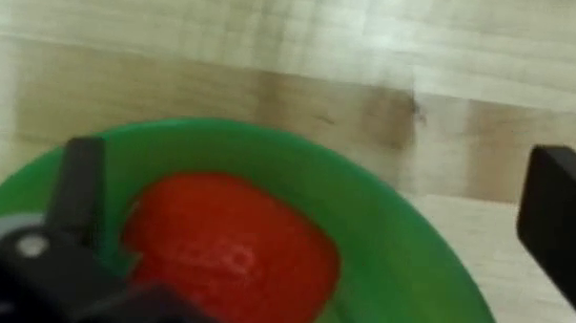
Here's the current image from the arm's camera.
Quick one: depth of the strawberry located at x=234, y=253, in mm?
159mm.

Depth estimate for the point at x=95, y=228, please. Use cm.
12.8cm.

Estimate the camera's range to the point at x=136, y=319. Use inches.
3.5in.

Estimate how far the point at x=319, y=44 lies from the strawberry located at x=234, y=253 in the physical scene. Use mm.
62mm.

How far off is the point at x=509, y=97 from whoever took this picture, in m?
0.208m.

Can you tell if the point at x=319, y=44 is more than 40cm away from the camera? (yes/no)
No.

